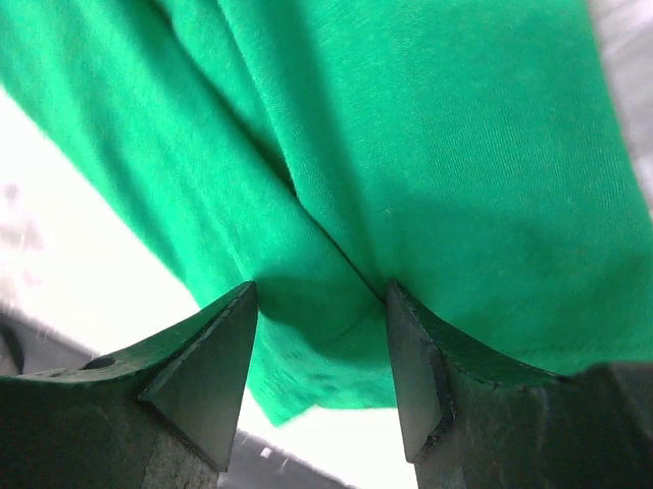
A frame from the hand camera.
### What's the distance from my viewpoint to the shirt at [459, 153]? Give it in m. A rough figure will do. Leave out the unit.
0.11

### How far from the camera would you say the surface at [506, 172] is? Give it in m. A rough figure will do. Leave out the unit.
0.11

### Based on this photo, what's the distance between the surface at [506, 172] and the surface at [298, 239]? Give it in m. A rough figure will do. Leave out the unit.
0.07

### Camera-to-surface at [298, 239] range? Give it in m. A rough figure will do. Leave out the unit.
0.14

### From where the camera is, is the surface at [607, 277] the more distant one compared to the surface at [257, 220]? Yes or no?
no

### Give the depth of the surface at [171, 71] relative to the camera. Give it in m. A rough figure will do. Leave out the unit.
0.13

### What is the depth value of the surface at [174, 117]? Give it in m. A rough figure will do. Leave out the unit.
0.14

